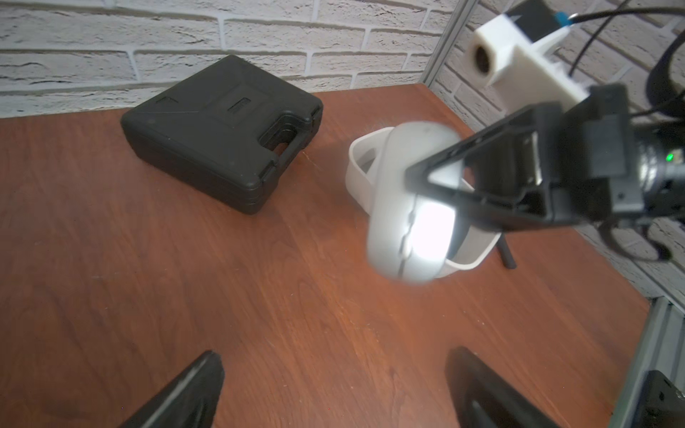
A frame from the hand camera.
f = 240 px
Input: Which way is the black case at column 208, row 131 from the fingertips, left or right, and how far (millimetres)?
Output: left 168
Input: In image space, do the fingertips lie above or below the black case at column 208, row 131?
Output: below
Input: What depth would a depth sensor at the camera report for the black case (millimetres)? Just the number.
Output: 313
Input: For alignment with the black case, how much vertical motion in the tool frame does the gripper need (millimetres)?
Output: up 43
